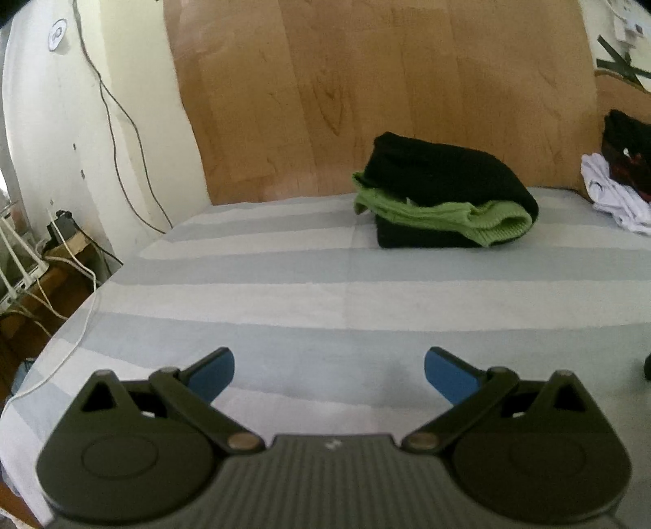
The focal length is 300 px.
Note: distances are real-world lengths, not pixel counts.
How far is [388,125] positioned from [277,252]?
0.989 feet

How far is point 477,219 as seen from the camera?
0.258m

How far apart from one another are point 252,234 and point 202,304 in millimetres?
152

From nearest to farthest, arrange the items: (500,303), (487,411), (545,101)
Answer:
(487,411)
(500,303)
(545,101)

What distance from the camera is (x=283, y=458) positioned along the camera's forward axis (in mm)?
53

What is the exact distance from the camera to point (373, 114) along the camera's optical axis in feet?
1.497

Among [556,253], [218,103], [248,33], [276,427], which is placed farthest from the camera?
[218,103]

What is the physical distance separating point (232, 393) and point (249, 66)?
53.5 cm

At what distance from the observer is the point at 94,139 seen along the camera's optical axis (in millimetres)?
487

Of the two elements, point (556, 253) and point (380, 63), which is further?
point (380, 63)

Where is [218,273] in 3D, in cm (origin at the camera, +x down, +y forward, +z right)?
(0.1, 32.7, -12.8)

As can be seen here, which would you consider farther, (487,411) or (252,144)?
(252,144)

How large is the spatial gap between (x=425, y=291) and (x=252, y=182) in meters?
0.461

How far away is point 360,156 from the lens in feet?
1.648

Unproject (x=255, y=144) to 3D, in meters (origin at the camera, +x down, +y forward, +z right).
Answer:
(-0.249, 0.530, -0.146)

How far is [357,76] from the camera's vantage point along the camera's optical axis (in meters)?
0.423

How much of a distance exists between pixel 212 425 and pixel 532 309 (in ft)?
0.729

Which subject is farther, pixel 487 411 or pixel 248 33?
pixel 248 33

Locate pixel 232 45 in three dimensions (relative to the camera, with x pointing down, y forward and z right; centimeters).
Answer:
(-42.5, 42.0, -18.4)

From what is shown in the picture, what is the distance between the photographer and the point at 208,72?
0.456m

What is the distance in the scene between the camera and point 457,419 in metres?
0.065

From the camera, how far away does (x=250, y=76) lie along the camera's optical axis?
453 millimetres

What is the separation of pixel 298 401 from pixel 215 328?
113 millimetres
